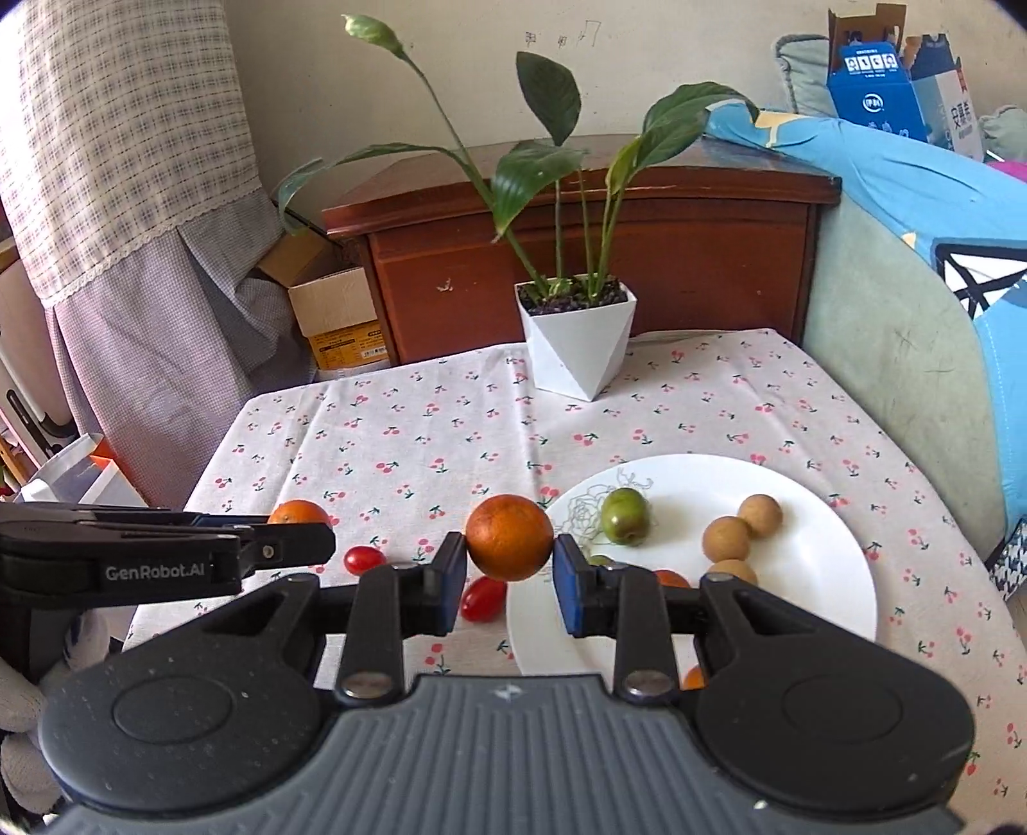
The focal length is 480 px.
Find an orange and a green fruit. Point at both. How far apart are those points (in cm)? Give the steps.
Orange: at (508, 532), depth ≈ 13.6 cm
Green fruit: at (626, 517), depth ≈ 25.4 cm
Offset across the image ≈ 6.7 cm
Depth offset = 25.4 - 13.6 = 11.8 cm
Total distance = √(offset across the image² + depth offset²) = √(6.7² + 11.8²) = 13.6 cm
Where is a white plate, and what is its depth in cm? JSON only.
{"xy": [811, 563], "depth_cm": 22.8}
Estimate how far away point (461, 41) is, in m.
0.575
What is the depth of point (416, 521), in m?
0.313
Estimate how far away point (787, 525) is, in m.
0.251
